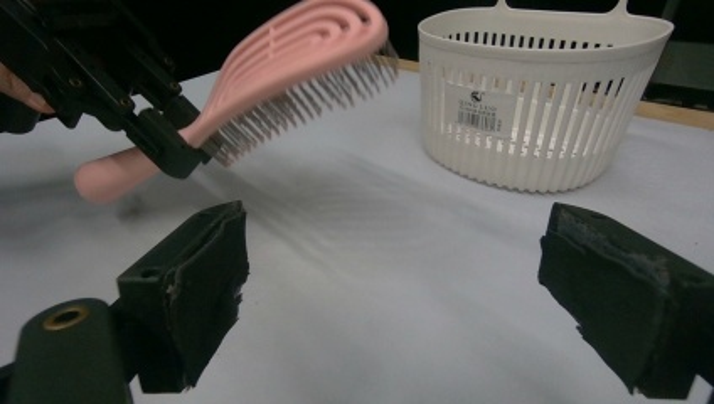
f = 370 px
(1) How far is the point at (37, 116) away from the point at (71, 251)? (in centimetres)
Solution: 9 cm
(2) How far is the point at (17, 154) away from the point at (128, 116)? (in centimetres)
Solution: 31 cm
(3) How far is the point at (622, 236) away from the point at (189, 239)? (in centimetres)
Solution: 9 cm
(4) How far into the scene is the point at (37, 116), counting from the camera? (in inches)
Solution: 9 in
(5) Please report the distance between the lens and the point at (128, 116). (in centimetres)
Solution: 20 cm
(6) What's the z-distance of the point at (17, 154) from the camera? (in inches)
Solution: 15 in
